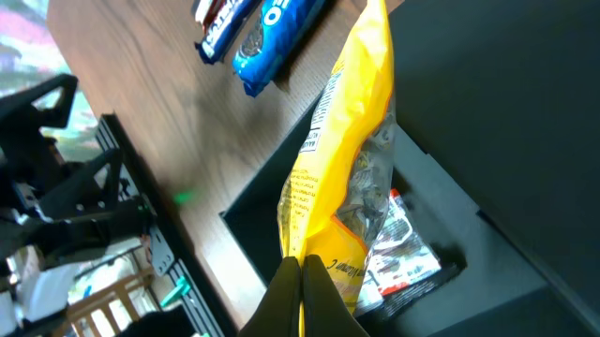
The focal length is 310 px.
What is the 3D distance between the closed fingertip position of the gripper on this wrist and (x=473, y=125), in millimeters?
138

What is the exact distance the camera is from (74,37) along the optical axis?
60.4 centimetres

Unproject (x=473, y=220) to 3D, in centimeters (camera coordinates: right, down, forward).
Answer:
(13.7, 4.1, 23.3)

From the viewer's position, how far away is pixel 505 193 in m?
0.156

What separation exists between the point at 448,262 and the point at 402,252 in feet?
0.123

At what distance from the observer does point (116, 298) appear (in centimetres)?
201.3

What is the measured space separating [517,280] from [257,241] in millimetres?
210

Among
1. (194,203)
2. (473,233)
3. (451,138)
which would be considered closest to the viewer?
(451,138)

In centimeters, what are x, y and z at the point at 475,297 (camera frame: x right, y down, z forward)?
(14.2, 10.4, 24.0)

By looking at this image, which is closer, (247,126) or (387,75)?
(387,75)

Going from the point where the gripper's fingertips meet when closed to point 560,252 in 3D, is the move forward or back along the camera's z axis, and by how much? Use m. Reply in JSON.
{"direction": "forward", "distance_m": 0.051}

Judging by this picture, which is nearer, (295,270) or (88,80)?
(295,270)

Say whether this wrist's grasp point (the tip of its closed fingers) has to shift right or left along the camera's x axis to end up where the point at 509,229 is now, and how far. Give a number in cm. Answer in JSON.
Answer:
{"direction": "right", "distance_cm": 10.8}

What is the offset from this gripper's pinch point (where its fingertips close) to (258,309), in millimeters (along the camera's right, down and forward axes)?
(-8, -4, -30)

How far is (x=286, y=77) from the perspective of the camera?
0.317 m

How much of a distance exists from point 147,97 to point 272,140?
0.855 feet

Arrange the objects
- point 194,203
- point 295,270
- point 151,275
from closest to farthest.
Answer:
point 295,270
point 194,203
point 151,275

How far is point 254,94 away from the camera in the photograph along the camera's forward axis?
0.303m

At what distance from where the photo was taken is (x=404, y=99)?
178 mm

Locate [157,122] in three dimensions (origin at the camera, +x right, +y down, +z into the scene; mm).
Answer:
(-216, -70, 470)

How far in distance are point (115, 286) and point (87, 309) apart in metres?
0.242

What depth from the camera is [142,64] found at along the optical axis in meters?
0.472

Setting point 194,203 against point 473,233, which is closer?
point 473,233

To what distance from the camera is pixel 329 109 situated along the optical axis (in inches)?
3.70

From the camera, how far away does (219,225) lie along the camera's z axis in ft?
1.366

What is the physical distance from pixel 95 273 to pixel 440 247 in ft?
11.192

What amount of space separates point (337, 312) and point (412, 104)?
0.144 meters
